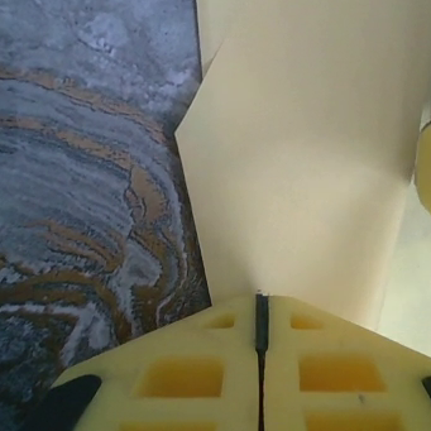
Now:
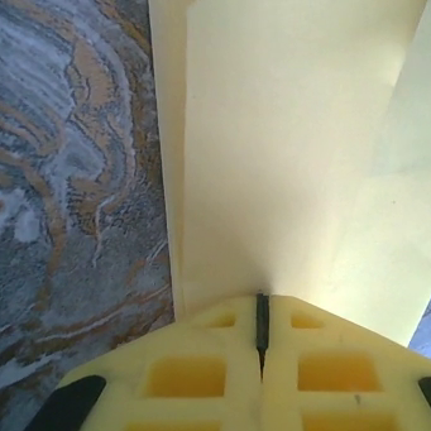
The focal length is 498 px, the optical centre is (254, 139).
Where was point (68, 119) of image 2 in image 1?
[129, 236]
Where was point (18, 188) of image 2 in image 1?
[90, 303]
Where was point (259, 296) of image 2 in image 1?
on the gripper
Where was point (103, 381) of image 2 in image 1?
on the gripper
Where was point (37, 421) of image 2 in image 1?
on the gripper
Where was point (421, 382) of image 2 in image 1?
on the gripper
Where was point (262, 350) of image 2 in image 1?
on the gripper
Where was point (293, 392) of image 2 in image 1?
on the gripper
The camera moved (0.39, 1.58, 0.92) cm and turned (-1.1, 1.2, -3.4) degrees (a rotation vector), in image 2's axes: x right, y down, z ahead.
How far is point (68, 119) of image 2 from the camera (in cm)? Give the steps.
In image 1: (129, 236)
Lens distortion: small
Without the rotation = (129, 236) rotated by (1.1, -1.2, 3.4) degrees = (113, 219)
Parallax in y = 219 - 119 = 100 px
Pixels from centre = 219 - 139 = 80 px
Depth = (focal length * move down - pixels from centre * move ahead) / parallax = (498 * 1.58 - 80 * 0.92) / 100 = (786.84 - 73.6) / 100 = 713.24 / 100 = 7.1 cm
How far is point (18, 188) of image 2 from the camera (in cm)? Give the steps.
In image 1: (90, 303)
Lens distortion: small
Without the rotation = (90, 303) rotated by (1.1, -1.2, 3.4) degrees = (70, 283)
Parallax in y = 283 - 188 = 95 px
Pixels from centre = 283 - 139 = 144 px
Depth = (focal length * move down - pixels from centre * move ahead) / parallax = (498 * 1.58 - 144 * 0.92) / 95 = (786.84 - 132.48) / 95 = 654.36 / 95 = 6.9 cm
